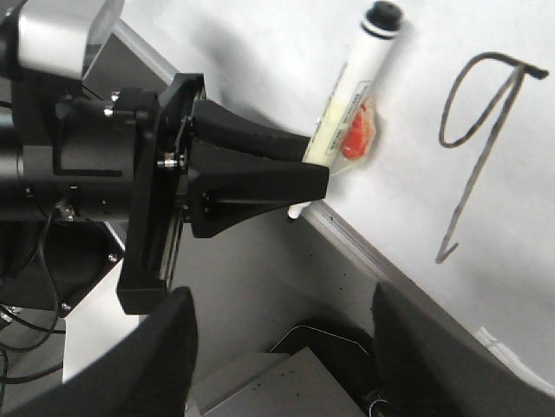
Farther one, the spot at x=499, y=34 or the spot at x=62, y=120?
The spot at x=62, y=120
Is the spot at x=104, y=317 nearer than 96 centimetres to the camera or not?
Yes
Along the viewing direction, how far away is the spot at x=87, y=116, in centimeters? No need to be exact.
19 centimetres
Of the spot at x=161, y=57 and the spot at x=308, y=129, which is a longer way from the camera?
The spot at x=161, y=57
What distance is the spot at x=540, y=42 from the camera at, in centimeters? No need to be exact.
15 centimetres
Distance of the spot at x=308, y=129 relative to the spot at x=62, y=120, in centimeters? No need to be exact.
13 centimetres
